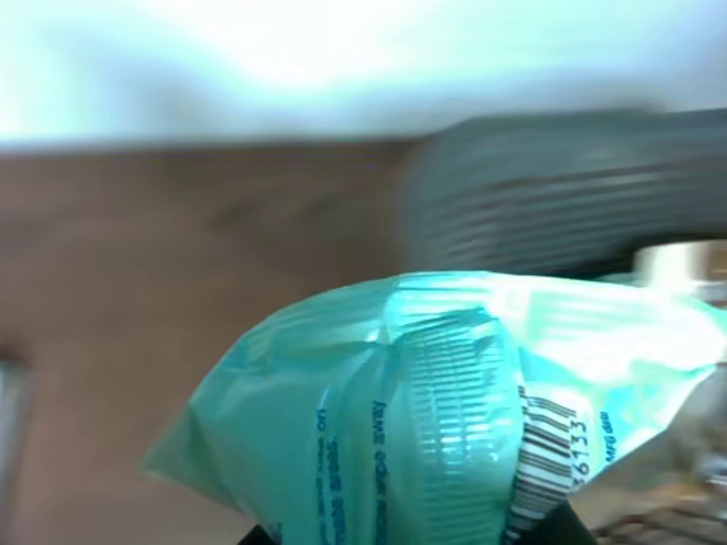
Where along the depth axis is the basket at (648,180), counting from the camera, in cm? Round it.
39
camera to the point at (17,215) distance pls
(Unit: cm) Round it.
50
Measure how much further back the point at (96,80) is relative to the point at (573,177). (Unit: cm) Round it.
9
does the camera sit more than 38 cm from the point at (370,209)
yes
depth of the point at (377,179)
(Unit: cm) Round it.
60
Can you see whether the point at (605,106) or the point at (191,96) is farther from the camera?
point at (605,106)
